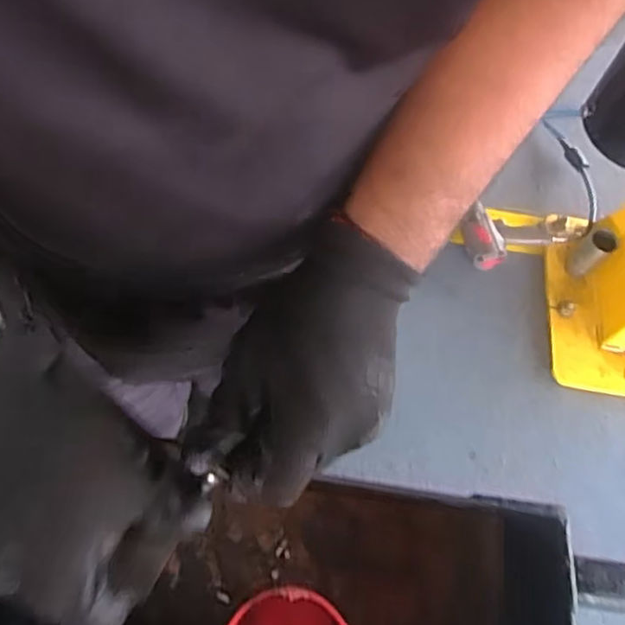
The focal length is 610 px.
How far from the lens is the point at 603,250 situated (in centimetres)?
131.2

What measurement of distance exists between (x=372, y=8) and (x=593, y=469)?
1.320 metres

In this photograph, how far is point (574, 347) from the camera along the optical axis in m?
1.380

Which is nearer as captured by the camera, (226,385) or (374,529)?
(226,385)

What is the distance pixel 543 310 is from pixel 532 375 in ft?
0.505

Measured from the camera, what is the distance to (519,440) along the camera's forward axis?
1.332 m

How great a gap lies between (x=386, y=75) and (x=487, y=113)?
65 mm

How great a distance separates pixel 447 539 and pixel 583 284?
121.2 cm

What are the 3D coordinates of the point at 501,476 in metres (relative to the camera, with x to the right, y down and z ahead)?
(0.384, 0.323, 1.306)

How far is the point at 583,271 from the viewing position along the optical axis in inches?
54.77

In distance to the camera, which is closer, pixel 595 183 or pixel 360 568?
pixel 360 568

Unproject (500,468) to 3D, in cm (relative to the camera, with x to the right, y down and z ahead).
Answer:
(38.4, 30.9, 131.0)

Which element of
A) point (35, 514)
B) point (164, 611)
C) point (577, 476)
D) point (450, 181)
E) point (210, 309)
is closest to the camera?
point (35, 514)

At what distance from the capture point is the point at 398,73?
0.890ft

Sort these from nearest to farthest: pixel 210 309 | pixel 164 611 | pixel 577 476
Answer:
pixel 164 611, pixel 210 309, pixel 577 476

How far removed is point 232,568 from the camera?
0.372 metres

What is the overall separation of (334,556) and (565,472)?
108.6 centimetres

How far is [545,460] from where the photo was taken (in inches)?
52.10

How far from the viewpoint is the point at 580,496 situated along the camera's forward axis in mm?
1304

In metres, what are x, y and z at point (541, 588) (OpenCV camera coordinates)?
(0.124, 0.146, 0.358)

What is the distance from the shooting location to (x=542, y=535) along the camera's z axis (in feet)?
1.200

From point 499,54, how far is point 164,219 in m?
0.186

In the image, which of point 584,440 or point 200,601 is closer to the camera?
point 200,601
